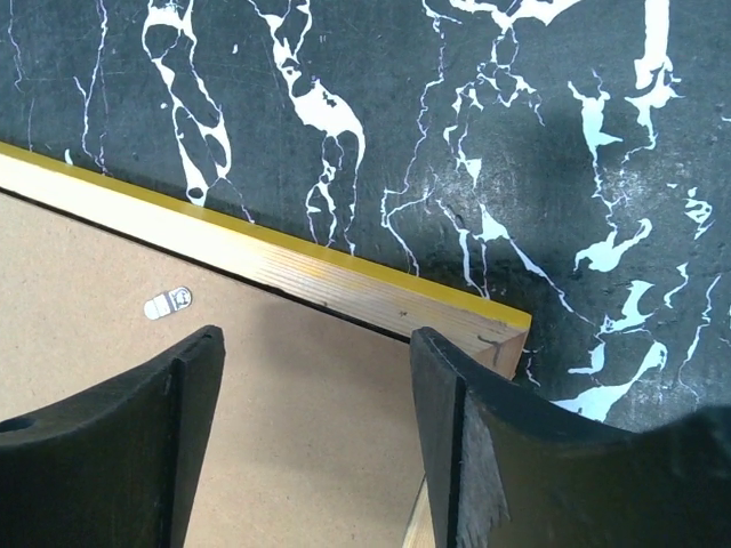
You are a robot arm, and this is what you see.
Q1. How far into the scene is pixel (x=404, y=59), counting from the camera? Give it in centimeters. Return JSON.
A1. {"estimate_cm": 16.1}

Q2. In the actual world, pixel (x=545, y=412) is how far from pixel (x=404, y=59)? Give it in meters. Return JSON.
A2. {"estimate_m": 0.123}

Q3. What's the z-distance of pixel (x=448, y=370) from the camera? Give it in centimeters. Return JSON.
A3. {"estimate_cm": 10.5}

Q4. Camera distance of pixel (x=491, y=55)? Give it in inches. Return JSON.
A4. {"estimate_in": 6.0}

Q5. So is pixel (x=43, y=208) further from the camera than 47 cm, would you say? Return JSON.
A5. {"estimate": false}

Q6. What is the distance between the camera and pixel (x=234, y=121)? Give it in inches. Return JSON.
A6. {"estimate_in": 7.3}

